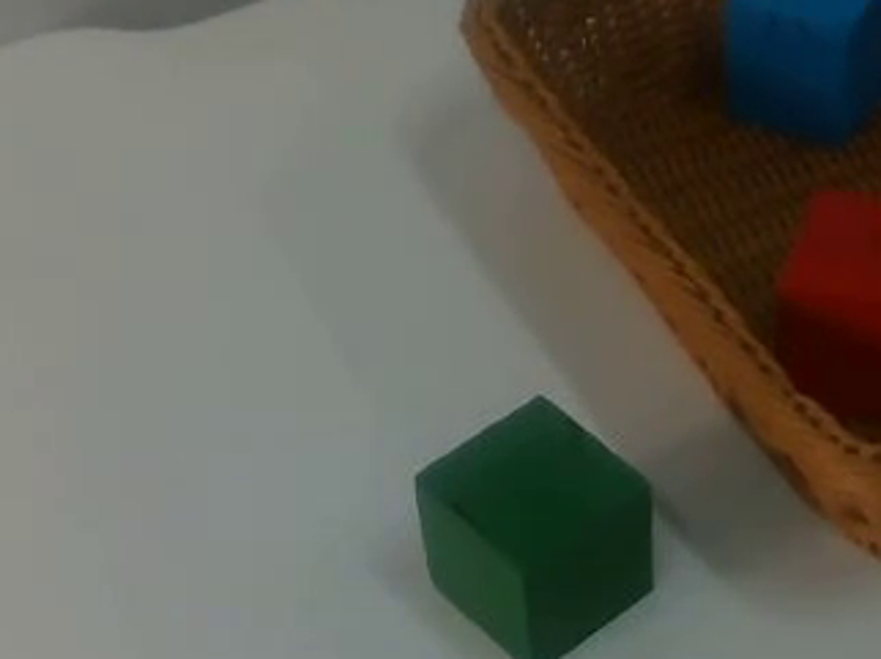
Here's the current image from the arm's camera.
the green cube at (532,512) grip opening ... 7 cm
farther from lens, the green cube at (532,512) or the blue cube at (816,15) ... the blue cube
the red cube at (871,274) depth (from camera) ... 51 cm
